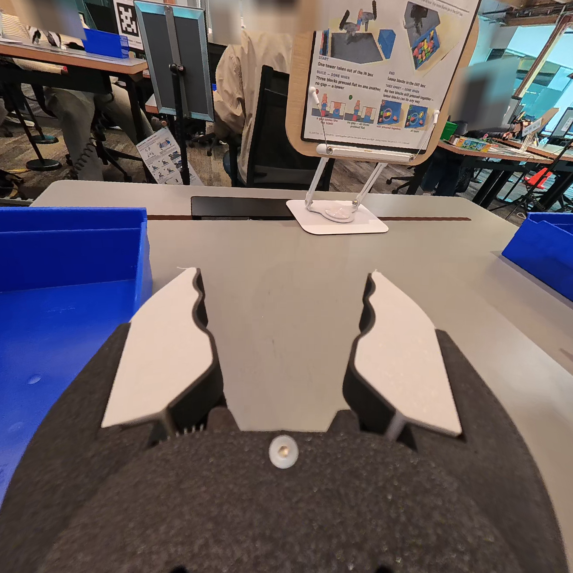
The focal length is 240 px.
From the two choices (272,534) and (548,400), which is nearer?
(272,534)

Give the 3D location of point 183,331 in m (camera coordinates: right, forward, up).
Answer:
(-0.036, 0.083, -0.015)

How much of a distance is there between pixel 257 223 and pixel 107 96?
1957mm

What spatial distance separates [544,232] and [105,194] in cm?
91.1

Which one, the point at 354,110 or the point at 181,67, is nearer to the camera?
the point at 354,110

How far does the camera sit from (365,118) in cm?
43.4

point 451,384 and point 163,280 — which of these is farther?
point 163,280

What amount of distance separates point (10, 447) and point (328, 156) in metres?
0.533

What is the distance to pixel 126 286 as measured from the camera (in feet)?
1.070

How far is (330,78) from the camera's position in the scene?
0.384 meters

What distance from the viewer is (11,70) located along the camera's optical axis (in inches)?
46.57

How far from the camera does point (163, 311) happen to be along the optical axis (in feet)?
0.298

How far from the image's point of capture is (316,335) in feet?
1.042

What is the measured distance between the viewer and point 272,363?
0.910ft

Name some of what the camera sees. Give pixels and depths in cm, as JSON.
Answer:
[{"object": "bare counter", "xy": [279, 263], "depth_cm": 42.0}]

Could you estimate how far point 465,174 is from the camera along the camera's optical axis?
299.9 centimetres

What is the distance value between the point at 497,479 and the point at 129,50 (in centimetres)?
279.0

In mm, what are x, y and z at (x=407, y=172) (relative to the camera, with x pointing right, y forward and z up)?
(1969, 3921, 1867)
